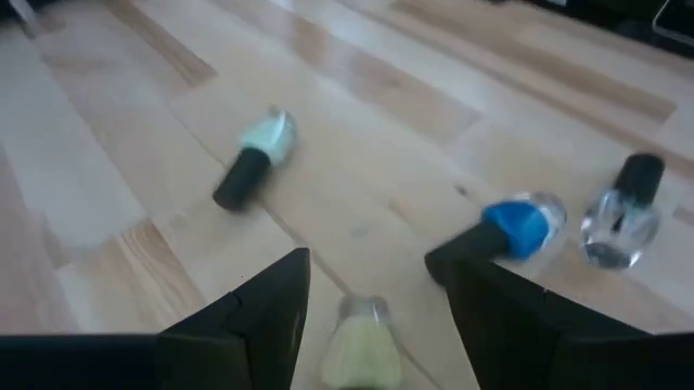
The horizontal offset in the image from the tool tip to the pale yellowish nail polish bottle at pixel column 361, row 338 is 0.6 centimetres left.
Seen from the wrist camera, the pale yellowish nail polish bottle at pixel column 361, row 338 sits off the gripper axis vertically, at 3.1 centimetres down.
